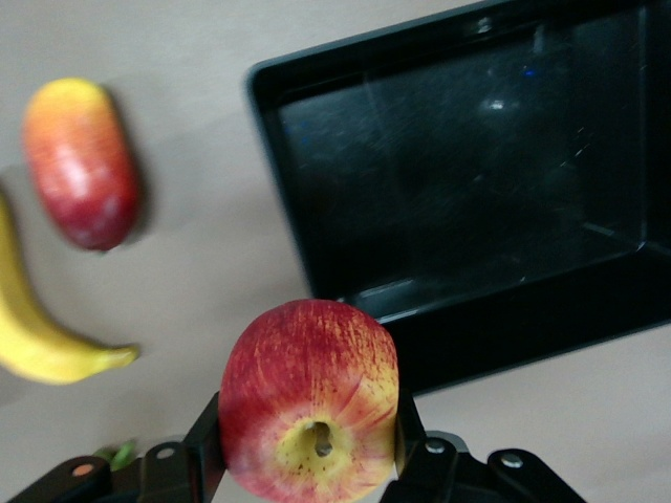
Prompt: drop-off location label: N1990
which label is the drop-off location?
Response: The drop-off location is labelled N1990.

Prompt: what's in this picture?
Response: A gripper holds a red and yellow apple near an empty black tray, with a mango and a banana lying on a pale surface to the left.

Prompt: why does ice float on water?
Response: Ice is less dense than liquid water, so it floats.

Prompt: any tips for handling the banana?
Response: Grip it gently around the middle, since it bruises easily.

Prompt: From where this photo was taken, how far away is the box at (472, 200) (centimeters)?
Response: It's about 35.7 cm away.

